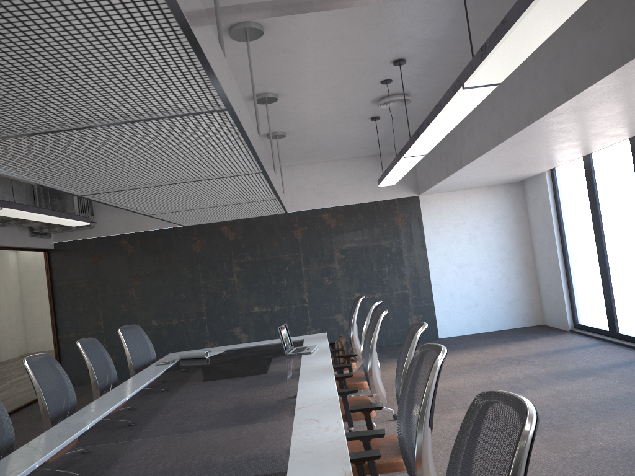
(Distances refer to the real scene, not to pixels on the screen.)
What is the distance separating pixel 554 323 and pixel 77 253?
8.29 meters

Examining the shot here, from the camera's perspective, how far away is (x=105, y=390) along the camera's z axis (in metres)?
5.21

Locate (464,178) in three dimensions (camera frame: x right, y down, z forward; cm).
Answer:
(216, -87, 810)

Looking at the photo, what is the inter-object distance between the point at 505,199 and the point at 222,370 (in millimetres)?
6657

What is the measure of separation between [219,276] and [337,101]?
15.0 ft

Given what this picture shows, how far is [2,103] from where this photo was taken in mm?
1972

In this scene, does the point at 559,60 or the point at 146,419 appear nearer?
the point at 146,419

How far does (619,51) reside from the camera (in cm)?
334

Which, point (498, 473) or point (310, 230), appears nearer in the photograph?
point (498, 473)

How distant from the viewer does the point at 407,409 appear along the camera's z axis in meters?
2.48

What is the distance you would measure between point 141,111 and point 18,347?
7.53 meters

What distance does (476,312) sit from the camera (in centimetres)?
967

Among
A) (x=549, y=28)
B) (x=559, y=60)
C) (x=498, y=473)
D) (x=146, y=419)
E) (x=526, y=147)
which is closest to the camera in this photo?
(x=498, y=473)

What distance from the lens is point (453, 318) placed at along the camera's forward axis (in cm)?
966

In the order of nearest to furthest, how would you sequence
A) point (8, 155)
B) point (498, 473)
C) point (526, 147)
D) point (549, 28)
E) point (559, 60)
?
point (498, 473)
point (549, 28)
point (8, 155)
point (559, 60)
point (526, 147)

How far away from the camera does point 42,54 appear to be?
63.7 inches

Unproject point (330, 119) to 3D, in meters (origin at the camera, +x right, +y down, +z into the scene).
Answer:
(0.17, -1.48, 6.87)

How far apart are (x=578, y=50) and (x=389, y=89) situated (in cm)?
239

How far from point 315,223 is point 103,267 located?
3.80 m

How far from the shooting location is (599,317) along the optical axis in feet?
25.8

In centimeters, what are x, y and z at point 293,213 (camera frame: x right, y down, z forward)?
(-43, -43, 972)

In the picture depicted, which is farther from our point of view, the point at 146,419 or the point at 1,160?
the point at 146,419

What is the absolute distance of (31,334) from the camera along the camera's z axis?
28.9 feet
